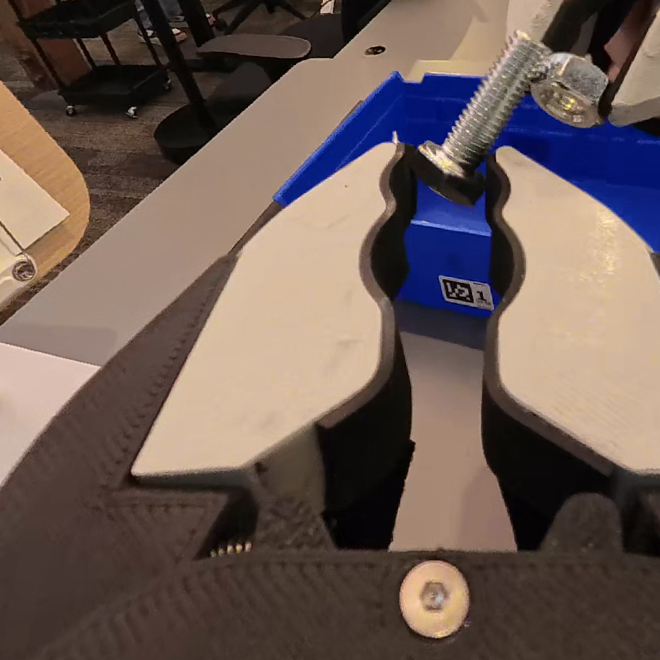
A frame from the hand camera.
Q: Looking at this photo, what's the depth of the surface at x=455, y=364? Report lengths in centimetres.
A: Measured from the camera, the surface at x=455, y=364 is 42.9 centimetres away.
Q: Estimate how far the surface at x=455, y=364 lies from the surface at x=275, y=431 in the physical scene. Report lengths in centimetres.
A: The segment joining the surface at x=275, y=431 and the surface at x=455, y=364 has a length of 36.7 centimetres.
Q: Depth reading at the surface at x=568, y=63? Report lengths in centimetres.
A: The surface at x=568, y=63 is at a depth of 10.3 centimetres.
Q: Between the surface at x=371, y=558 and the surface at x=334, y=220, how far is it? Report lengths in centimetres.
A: distance from the surface at x=334, y=220 to the surface at x=371, y=558 is roughly 5.8 centimetres
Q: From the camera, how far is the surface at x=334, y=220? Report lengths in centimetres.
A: The distance between the lens and the surface at x=334, y=220 is 10.2 centimetres.
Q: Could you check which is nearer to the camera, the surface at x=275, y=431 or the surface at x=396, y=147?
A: Out of the surface at x=275, y=431 and the surface at x=396, y=147, closest to the camera is the surface at x=275, y=431.
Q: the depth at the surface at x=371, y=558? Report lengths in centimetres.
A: The picture puts the surface at x=371, y=558 at a depth of 5.9 centimetres.
